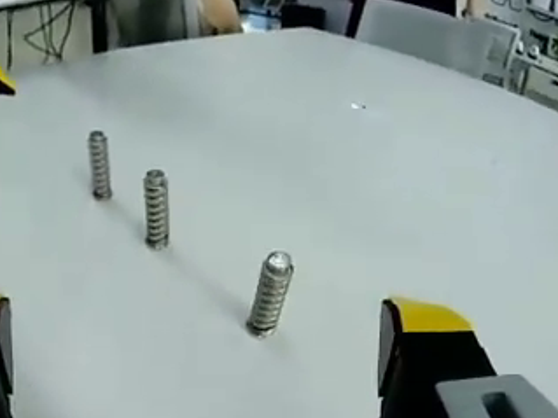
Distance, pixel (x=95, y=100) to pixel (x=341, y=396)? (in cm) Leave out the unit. 47
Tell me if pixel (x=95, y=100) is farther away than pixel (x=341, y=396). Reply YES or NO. YES
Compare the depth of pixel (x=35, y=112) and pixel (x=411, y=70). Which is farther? pixel (x=411, y=70)
